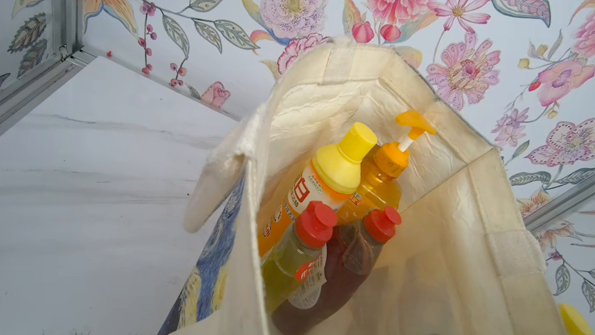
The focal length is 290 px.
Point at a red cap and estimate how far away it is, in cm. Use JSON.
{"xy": [316, 223], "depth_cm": 21.6}
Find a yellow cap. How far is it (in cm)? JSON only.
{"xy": [576, 326], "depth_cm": 23.8}
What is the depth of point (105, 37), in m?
0.541
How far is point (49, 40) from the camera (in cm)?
50.2
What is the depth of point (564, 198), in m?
0.771
